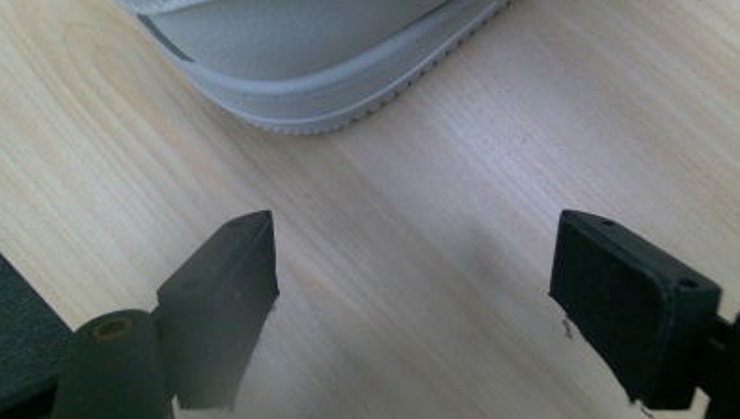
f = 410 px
Give a pixel on the table, and its distance along the optical axis in cm. It may not be in the frame, in which case answer skip.
column 431, row 231, 13.4 cm

What's the range from the camera to pixel column 295, row 386? Reply in plain English.
The camera sees pixel column 295, row 386 at a depth of 13.5 cm.

Estimate the camera's range to pixel column 258, row 149. Reply in plain English.
Pixel column 258, row 149 sits 13.8 cm from the camera.

